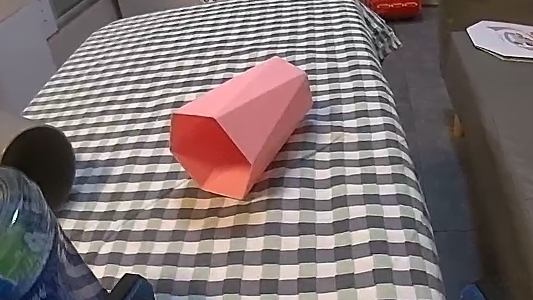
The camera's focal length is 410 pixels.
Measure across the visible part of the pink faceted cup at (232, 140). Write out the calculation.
Real span ≈ 10.4 cm
Endpoints: (183, 168), (311, 97)
Span in pixels = √((311 - 183)² + (168 - 97)²) = 146 px
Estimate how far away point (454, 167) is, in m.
1.016
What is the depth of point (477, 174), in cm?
72.7
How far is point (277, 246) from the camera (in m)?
0.233
